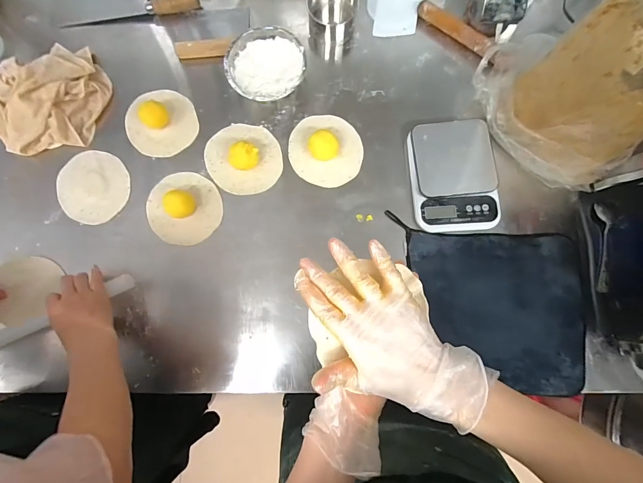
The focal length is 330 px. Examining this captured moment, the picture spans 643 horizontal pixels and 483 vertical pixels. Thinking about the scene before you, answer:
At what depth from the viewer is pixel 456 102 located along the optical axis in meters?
0.649

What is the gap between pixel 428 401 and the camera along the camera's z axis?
0.947ft

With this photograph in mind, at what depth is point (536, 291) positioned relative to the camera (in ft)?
1.898

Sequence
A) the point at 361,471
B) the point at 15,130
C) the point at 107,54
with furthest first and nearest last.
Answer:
the point at 107,54 → the point at 15,130 → the point at 361,471

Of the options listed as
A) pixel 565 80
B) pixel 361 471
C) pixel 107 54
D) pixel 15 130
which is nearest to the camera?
pixel 361 471

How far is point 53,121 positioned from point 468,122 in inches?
29.61

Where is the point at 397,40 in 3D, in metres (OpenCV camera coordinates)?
(0.154, -0.406, 0.667)

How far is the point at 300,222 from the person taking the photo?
0.607m

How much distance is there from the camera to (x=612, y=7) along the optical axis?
424mm

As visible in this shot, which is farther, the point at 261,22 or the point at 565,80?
the point at 261,22

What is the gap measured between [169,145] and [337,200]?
0.334 meters

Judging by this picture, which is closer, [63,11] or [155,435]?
[155,435]

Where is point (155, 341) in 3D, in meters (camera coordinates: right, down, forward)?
(-0.296, 0.177, 0.587)

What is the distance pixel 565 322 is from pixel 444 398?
0.424 meters

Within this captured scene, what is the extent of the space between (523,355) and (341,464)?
0.417 metres

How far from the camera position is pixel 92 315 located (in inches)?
19.42

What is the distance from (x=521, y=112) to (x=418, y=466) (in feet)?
1.881

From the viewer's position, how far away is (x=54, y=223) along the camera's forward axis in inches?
23.92

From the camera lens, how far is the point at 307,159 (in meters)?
0.625

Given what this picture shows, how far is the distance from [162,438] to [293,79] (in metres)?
0.721

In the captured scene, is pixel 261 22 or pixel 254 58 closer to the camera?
pixel 254 58

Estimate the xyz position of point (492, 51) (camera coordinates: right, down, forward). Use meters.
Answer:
(0.303, -0.336, 0.584)

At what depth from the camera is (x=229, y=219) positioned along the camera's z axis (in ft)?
1.999
